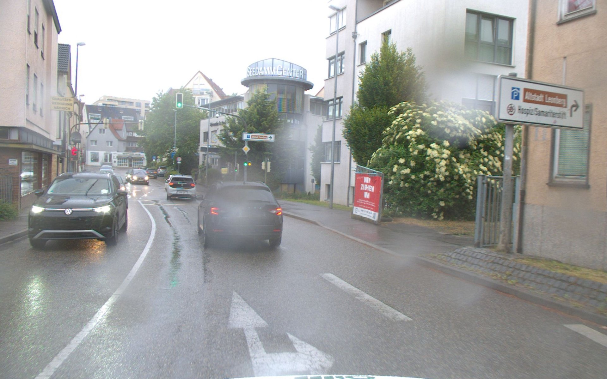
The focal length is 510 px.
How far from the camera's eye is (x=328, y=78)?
124 feet

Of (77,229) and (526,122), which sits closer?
(526,122)

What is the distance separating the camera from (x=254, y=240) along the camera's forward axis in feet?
35.0

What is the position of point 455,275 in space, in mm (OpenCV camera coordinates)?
(2472, 1439, 8613)

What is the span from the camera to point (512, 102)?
340 inches

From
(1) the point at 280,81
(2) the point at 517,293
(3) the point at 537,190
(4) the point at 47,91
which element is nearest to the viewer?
(2) the point at 517,293

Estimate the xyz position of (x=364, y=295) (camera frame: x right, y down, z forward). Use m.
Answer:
(0.77, 1.44, 7.05)

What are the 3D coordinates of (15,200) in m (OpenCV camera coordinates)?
(-10.44, 0.46, 18.21)

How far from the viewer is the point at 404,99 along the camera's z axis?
2358cm

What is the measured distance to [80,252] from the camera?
38.1 ft

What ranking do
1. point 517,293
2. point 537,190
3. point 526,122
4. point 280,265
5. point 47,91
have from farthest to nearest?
1. point 47,91
2. point 537,190
3. point 280,265
4. point 526,122
5. point 517,293

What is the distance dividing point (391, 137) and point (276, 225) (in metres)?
12.5

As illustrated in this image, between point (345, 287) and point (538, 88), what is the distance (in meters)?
4.79

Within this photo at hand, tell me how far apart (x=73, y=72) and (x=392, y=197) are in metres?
28.6

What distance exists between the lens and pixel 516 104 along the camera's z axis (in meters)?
8.68

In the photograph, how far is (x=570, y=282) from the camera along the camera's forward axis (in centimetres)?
674

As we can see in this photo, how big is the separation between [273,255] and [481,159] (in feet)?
42.8

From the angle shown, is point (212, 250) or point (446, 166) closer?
point (212, 250)

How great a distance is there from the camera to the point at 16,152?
716 inches

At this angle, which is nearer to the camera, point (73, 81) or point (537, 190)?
point (537, 190)

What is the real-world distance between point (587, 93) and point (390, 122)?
45.4 feet

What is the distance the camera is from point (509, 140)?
20.8m

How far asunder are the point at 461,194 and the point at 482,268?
1283 cm
